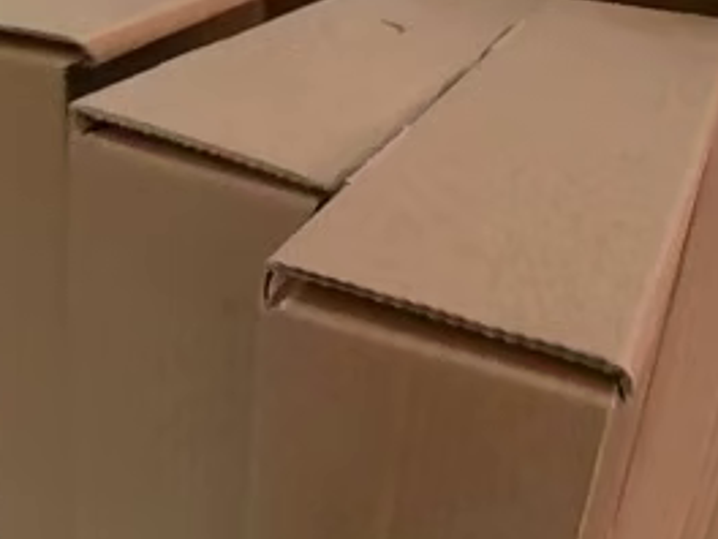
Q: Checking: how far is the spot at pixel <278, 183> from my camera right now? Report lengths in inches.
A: 6in.
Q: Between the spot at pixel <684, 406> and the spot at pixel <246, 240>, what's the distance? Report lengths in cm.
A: 21cm.
